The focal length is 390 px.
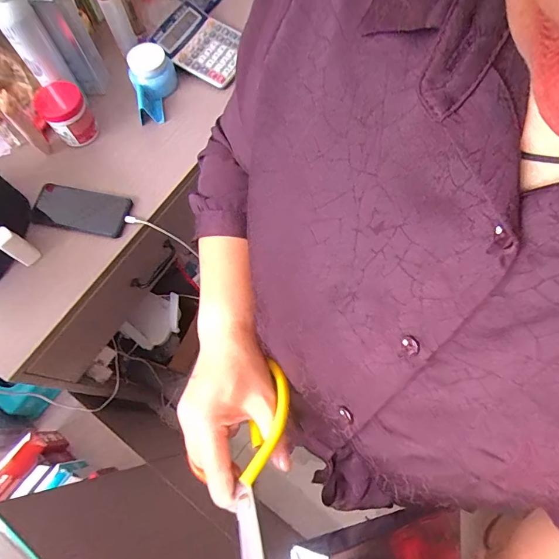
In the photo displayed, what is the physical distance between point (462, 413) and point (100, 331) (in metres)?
0.692

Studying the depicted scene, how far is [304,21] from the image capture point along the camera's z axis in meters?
0.225

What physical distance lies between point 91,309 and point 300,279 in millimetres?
542

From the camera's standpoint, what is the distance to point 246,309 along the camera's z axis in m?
0.340

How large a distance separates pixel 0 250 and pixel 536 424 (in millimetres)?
692

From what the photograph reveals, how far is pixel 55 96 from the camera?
717 mm

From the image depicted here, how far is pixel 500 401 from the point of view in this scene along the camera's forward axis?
0.619 feet

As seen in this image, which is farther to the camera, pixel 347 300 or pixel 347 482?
pixel 347 482

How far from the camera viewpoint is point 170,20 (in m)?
0.788

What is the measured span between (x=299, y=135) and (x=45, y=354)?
586mm

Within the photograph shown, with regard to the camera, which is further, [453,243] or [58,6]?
[58,6]

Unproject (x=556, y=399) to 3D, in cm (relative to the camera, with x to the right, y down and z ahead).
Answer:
(12.6, 5.4, 17.5)

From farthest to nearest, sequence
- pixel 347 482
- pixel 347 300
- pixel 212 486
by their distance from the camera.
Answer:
1. pixel 347 482
2. pixel 212 486
3. pixel 347 300

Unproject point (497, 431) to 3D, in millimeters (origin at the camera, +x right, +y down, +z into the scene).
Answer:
(110, 77, 196)

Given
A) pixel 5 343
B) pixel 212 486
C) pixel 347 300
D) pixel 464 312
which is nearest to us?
pixel 464 312

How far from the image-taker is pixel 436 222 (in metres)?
0.187

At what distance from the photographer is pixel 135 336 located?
1078mm

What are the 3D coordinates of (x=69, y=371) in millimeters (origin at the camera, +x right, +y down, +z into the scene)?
(-383, 167, 707)

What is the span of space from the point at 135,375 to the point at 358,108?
44.08 inches

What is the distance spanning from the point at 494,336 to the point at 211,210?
265 mm

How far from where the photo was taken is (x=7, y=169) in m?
0.710

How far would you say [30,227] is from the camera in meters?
0.644

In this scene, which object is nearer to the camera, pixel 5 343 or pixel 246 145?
pixel 246 145
